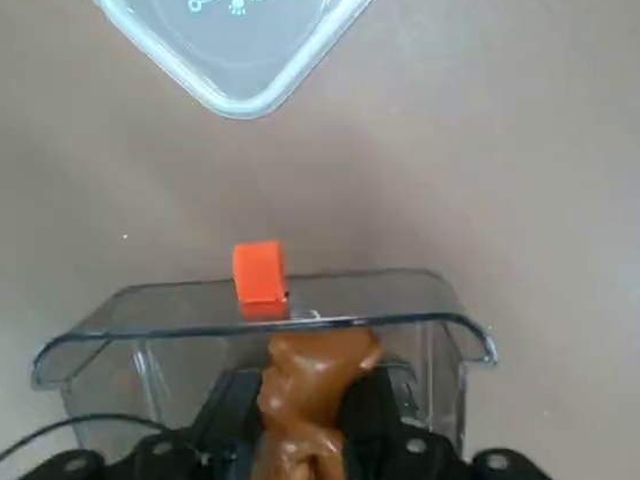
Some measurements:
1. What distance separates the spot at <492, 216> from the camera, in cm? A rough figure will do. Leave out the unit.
25
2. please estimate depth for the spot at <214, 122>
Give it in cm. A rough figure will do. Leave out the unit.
24
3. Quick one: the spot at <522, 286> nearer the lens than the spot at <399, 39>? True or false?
false
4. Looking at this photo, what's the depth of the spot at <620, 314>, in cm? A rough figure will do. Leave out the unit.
26
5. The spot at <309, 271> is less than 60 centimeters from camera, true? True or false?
true
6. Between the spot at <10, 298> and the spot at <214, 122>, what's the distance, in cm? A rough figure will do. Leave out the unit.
18
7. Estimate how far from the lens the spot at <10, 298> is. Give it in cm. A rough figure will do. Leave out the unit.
29
